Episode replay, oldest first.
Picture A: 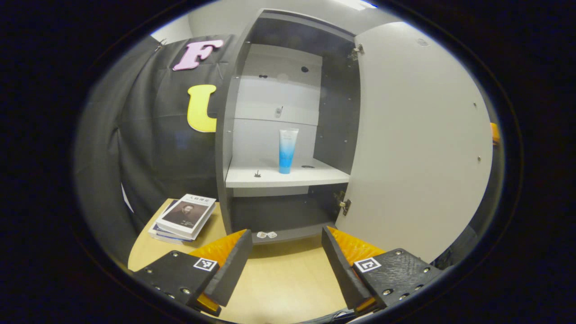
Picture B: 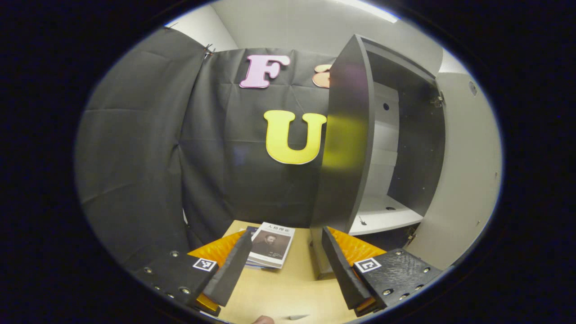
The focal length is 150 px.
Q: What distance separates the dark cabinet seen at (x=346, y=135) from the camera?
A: approximately 37.0 cm
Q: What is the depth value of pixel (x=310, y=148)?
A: approximately 76.3 cm
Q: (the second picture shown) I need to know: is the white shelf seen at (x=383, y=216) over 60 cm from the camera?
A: no
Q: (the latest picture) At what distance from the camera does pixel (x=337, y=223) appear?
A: approximately 35.3 cm
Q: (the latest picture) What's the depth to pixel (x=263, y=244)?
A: approximately 51.0 cm
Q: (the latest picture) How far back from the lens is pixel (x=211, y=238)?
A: approximately 80.0 cm
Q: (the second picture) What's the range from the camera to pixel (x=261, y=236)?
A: approximately 56.0 cm
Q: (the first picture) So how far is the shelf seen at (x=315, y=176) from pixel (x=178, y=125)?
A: approximately 75.3 cm
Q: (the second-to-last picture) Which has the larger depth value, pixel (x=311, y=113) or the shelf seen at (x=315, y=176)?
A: pixel (x=311, y=113)
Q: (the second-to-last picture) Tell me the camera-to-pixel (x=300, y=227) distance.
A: approximately 46.8 cm
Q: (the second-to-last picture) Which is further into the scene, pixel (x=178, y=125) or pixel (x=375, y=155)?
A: pixel (x=178, y=125)
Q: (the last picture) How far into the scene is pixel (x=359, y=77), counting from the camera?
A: approximately 25.9 cm
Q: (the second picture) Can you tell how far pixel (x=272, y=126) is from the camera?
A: approximately 74.6 cm
